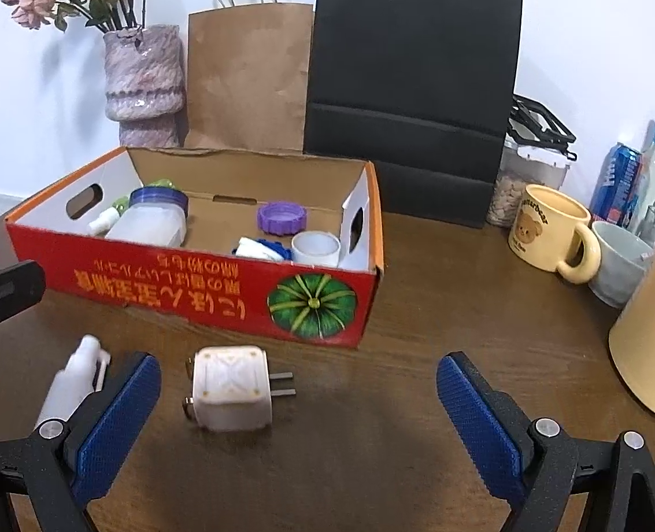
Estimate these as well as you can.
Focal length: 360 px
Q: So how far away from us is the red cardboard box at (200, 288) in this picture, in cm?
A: About 23.0 centimeters
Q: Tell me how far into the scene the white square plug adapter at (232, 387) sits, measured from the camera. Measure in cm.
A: About 17.5 centimeters
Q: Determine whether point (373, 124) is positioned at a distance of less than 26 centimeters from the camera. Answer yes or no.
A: No
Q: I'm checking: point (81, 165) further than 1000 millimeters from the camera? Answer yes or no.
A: No
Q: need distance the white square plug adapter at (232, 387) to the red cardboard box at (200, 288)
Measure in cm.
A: About 8.1 centimeters
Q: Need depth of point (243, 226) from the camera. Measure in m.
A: About 0.379 meters
